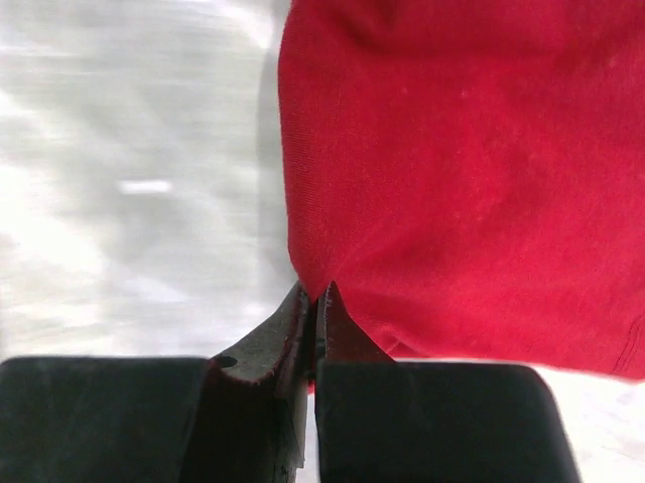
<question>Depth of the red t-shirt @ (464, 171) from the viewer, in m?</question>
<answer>0.17 metres, roughly.</answer>
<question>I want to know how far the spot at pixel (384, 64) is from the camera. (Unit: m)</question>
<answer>I'd estimate 0.15 metres.</answer>
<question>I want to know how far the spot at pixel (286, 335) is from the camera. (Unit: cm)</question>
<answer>Somewhere near 9 centimetres.</answer>
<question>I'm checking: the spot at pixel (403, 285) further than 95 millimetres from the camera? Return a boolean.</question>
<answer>true</answer>
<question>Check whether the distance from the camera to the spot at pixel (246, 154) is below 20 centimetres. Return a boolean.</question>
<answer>true</answer>
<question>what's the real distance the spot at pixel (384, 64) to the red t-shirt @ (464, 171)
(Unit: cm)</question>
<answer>Straight line: 6 centimetres.</answer>
